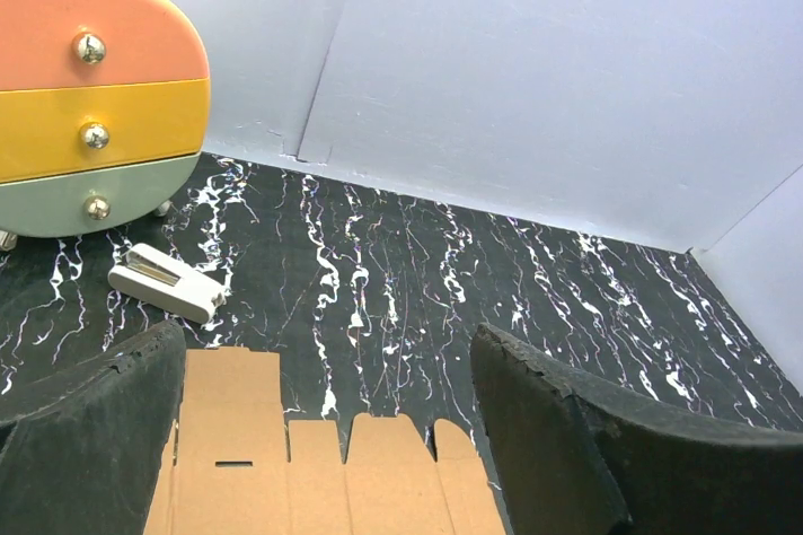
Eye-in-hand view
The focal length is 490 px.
Q1. teleop check: sideways distance from claw to the cardboard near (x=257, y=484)?
A1. Left: 2.3 inches.

Q2. Suppose you drive the end effector forward by 0.82 inches. Would you still come up short of the cardboard?
A2. Yes.

